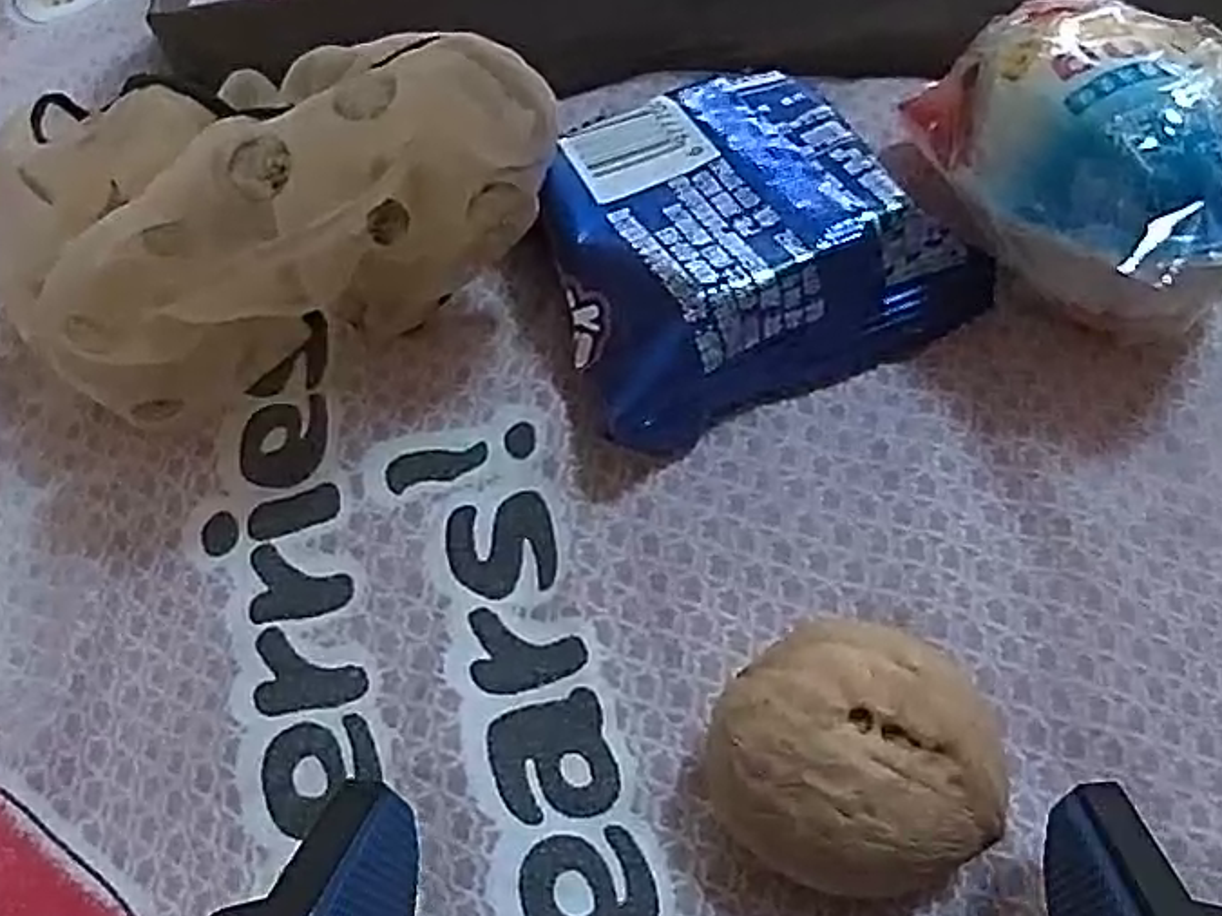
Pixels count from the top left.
**Is the walnut at (857, 763) less than 4.7 cm in width?**
Yes

**For the walnut at (857, 763) to end up horizontally centred in the image, which way sideways does it need to move?**
Left

